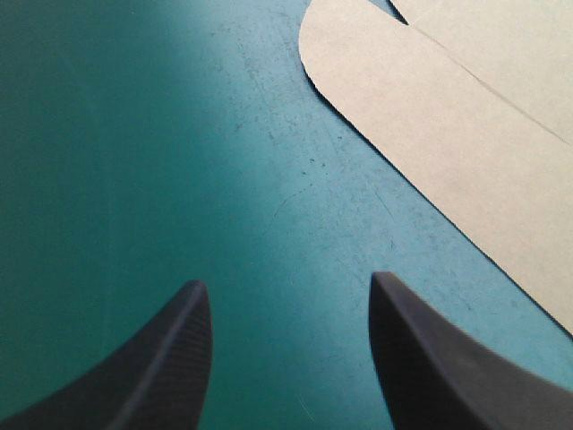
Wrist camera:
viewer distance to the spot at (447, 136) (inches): 13
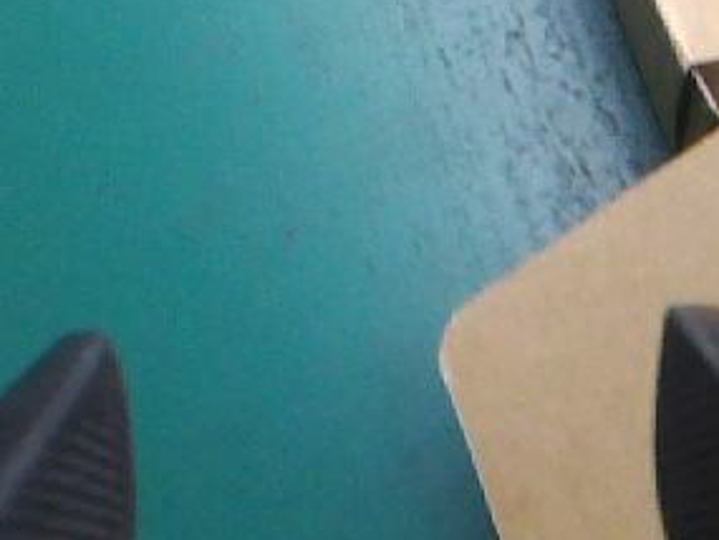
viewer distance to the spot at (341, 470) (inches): 17
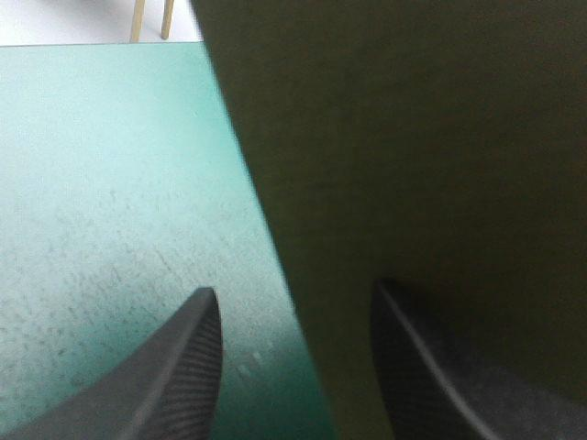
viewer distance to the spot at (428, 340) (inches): 3
